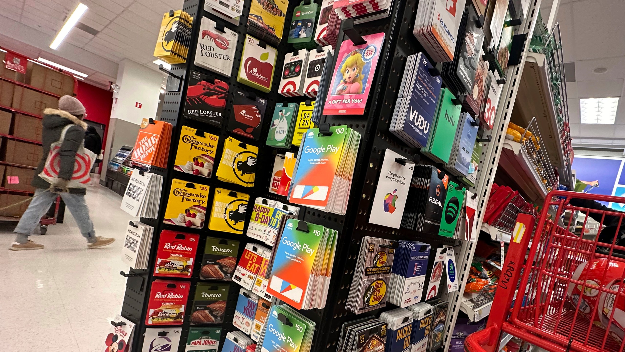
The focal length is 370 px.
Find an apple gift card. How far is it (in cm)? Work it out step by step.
Position in the image: (391, 191)
Endpoints: (384, 225), (399, 154)
Apparent size = sqrt((399 - 384)**2 + (225 - 154)**2) = 73 px
Real size ~ 12.8 cm
Depth = focal length * real size / apparent size = 370 * 12.8 / 73 = 64.9 cm
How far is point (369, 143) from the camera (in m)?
0.60
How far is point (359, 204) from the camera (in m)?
0.60
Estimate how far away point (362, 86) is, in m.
0.59
